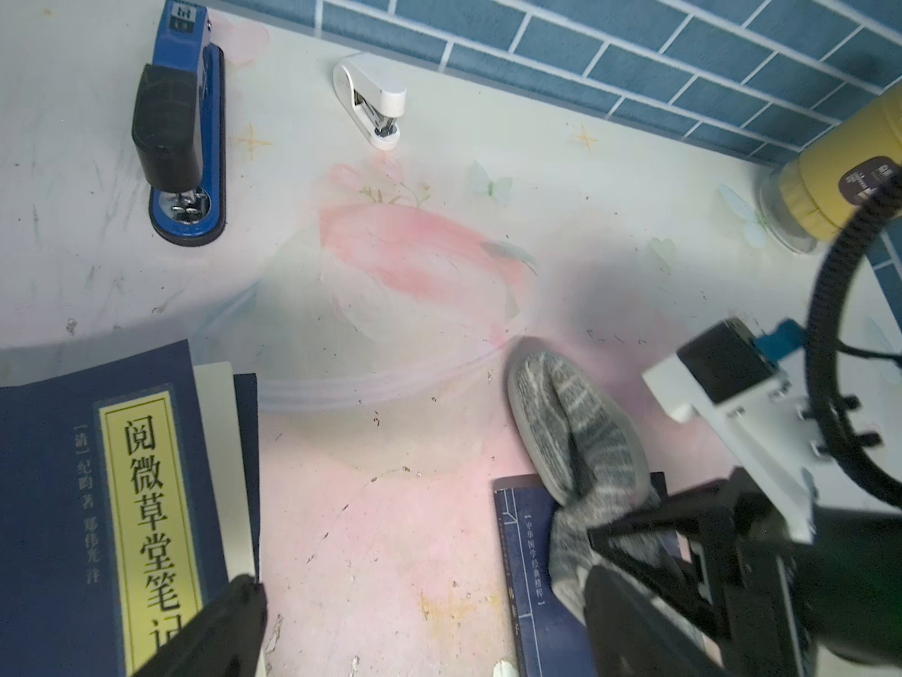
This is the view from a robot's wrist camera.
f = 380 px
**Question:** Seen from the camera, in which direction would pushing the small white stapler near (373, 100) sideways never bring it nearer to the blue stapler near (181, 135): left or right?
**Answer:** right

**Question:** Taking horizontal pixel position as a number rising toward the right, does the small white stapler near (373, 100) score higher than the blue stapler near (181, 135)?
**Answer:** yes

